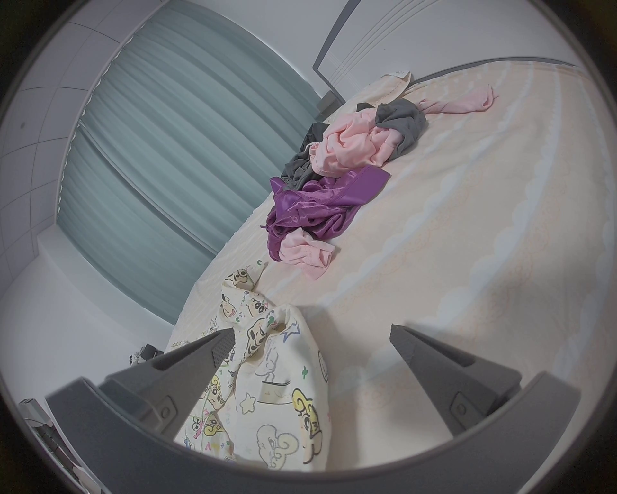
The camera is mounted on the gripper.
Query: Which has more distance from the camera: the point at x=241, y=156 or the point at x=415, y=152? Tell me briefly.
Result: The point at x=241, y=156, by depth.
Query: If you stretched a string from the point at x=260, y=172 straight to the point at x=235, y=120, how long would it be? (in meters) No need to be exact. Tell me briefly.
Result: 0.49 m or so.
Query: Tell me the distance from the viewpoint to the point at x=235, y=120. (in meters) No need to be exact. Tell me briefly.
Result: Maybe 1.08 m.
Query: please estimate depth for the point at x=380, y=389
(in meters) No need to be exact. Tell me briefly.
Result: About 0.08 m from the camera.
